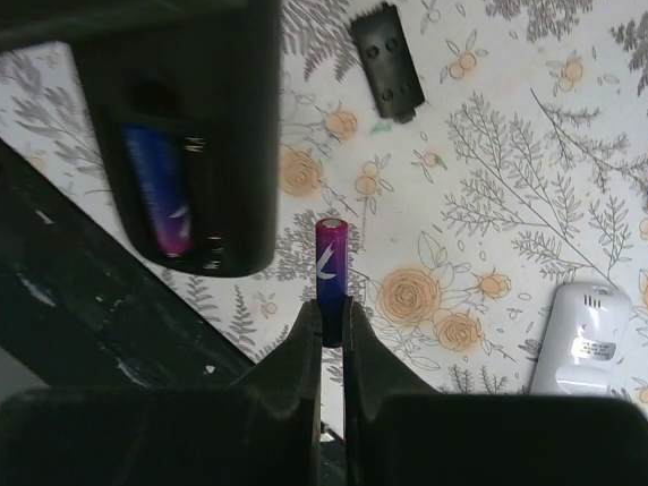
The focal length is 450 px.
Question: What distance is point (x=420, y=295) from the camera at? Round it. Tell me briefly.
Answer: Around 29 cm.

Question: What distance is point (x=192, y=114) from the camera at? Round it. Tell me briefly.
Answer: Around 10 cm.

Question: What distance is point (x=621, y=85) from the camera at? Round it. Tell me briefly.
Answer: Around 25 cm.

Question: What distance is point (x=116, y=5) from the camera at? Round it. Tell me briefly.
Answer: Around 8 cm.

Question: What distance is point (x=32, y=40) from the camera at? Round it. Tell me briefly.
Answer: Around 8 cm.

